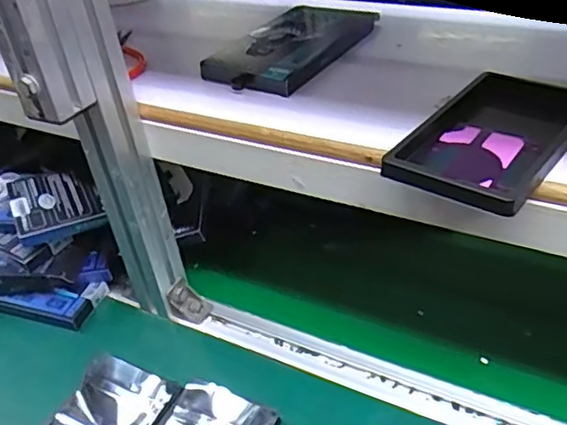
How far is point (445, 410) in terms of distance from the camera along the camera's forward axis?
0.522 m

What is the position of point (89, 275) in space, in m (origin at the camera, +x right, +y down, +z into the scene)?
(-0.210, 0.069, 0.653)

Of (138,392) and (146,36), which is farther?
(146,36)

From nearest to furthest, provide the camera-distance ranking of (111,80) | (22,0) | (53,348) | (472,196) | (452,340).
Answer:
(472,196) < (22,0) < (111,80) < (53,348) < (452,340)

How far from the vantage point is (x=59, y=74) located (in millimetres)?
451

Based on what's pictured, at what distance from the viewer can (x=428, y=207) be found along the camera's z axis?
0.439m

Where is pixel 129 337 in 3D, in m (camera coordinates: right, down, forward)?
(-0.162, 0.131, 0.635)

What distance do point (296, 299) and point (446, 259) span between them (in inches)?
7.44

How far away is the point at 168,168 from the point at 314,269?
0.216 m

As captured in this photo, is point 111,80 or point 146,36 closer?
point 111,80

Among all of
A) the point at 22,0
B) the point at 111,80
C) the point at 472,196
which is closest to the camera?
the point at 472,196

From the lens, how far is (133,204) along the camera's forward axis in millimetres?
550

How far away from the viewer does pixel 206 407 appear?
20.65 inches

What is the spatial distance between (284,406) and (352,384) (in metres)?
0.067

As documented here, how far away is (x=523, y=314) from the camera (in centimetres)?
68.2

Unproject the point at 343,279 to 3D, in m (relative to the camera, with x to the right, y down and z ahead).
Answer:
(0.074, 0.083, 0.742)

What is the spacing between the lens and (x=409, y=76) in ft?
1.822

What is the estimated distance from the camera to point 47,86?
44.8 cm

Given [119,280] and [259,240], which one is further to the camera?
[259,240]

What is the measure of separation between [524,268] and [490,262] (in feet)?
0.122

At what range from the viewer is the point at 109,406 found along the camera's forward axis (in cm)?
54.7

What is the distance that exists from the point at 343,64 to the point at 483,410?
0.334 metres

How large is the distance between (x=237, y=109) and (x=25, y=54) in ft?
0.560
